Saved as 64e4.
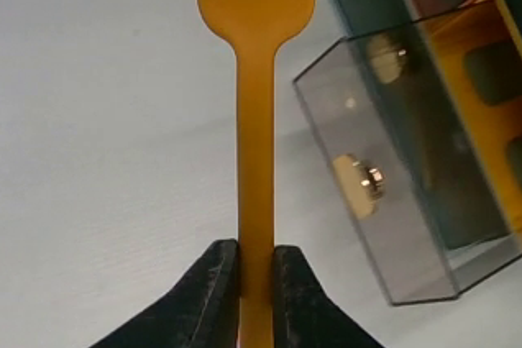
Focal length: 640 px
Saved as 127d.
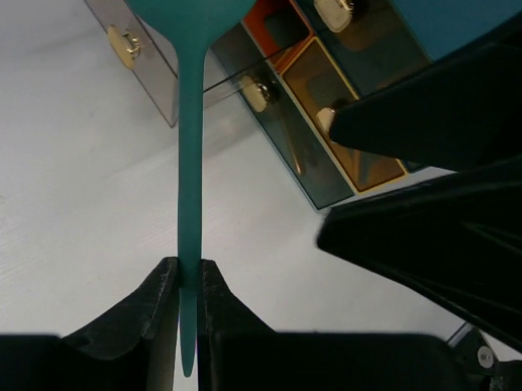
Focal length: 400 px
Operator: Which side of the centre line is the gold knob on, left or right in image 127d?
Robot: left
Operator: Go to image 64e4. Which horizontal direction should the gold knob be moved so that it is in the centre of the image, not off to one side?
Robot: left
